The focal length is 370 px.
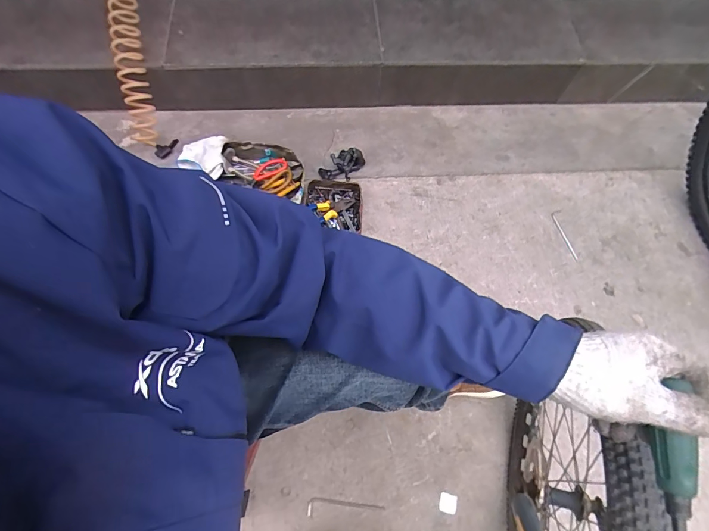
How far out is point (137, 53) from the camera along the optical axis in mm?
1018

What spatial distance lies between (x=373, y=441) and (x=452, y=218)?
605 mm

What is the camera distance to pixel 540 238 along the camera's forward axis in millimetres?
996

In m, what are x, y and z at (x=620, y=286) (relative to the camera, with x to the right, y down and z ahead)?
(0.705, 0.056, 0.977)

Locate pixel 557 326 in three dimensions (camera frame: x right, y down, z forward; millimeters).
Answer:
(172, 52, 313)

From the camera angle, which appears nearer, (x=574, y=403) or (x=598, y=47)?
(x=574, y=403)

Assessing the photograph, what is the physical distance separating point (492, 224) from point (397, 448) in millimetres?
626

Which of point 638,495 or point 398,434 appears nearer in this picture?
point 638,495

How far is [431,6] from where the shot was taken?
100.4 centimetres

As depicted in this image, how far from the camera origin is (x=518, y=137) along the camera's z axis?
108.3 cm

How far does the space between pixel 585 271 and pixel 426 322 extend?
847 millimetres

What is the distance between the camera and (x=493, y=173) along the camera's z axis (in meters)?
1.056

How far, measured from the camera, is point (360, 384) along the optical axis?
0.389m

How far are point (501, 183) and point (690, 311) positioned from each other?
0.577 meters

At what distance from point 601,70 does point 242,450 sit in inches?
50.41

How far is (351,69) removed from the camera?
1006mm

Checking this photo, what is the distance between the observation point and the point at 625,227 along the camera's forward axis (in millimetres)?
1010

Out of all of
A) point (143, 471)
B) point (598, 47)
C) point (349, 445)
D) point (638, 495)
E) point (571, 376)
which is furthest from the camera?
point (598, 47)

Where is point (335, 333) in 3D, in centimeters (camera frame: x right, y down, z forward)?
(-1.8, 6.3, 33.8)

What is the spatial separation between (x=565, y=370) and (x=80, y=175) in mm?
353

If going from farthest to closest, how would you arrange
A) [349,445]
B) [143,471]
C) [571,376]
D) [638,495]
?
[349,445] → [638,495] → [571,376] → [143,471]

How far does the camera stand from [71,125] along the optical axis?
0.196 m

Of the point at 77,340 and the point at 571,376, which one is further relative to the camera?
the point at 571,376
